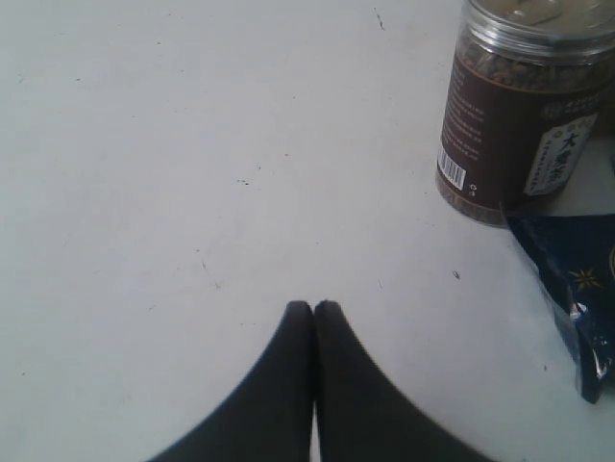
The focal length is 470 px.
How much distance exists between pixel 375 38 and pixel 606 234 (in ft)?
0.85

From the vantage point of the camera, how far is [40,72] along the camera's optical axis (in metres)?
0.42

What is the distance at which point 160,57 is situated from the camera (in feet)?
1.39

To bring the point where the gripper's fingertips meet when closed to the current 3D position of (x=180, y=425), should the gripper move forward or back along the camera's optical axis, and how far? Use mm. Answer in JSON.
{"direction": "forward", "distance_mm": 94}

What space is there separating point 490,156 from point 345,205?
0.297 ft

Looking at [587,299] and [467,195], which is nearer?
[587,299]

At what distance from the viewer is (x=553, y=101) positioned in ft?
0.68

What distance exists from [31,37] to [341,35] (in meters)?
0.30

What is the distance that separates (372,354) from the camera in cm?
22.9

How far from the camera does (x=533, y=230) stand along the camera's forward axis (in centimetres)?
24.1

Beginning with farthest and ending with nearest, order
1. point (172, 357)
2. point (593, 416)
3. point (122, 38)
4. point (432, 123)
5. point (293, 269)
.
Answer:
1. point (122, 38)
2. point (432, 123)
3. point (293, 269)
4. point (172, 357)
5. point (593, 416)

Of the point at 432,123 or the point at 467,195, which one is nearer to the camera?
the point at 467,195

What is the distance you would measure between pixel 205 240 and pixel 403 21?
0.28 metres

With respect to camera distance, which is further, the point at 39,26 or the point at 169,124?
the point at 39,26

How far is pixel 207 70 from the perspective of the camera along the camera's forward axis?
1.327ft

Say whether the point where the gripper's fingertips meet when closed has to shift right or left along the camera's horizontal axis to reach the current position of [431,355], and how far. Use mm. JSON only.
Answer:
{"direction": "right", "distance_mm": 58}

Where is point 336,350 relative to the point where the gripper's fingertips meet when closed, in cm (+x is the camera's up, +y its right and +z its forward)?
(0.5, 0.4, -2.9)

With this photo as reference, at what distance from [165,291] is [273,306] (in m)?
0.06

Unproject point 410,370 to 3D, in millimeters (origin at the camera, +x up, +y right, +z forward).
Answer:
(-75, 49, 222)

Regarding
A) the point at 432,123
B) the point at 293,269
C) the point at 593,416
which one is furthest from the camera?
the point at 432,123

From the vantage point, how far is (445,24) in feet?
1.39

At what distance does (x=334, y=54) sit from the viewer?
0.41 metres

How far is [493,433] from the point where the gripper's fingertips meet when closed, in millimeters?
128

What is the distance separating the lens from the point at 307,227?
0.28 metres

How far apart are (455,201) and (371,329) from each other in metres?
0.09

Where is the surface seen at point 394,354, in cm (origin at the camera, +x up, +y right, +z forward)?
(-6.9, 4.2, 22.8)

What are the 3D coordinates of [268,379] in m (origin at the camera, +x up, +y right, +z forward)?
(-0.029, -0.006, 0.080)
